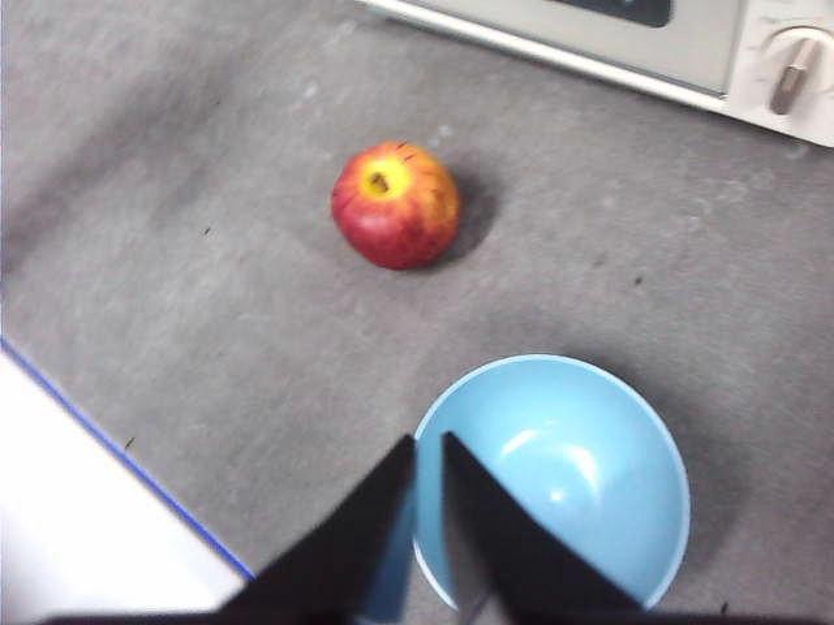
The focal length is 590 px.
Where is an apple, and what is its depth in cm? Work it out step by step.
Position in the image: (396, 205)
Endpoints: (348, 162), (446, 249)
Size in the image = √((446 − 348)² + (249 − 162)²) = 131 px
Real size ≈ 7.6 cm
Depth = focal length × real size ÷ size in the image = 590 × 7.6 ÷ 131 = 34.2 cm
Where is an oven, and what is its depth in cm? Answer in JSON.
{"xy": [676, 44], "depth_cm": 31.3}
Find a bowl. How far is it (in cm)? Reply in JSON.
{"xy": [553, 479], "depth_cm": 30.2}
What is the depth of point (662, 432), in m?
0.24
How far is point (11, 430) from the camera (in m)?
0.41
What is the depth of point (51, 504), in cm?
37.9
